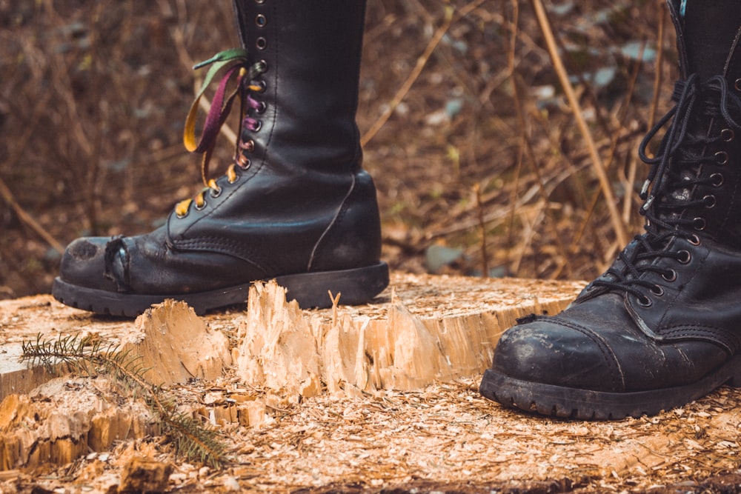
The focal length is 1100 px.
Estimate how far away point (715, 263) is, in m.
0.853
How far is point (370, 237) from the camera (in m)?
1.016
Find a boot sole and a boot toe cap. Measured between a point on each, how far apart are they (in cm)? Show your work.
Boot sole: pixel (221, 298), depth ~ 98.3 cm
Boot toe cap: pixel (558, 357), depth ~ 79.8 cm
Gap across the image ~ 27.3 cm
Depth gap = 98.3 - 79.8 = 18.5 cm
Straight-line distance = sqrt(gap across the image**2 + depth gap**2) = sqrt(27.3**2 + 18.5**2) = 33.0 cm
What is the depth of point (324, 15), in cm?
94.5
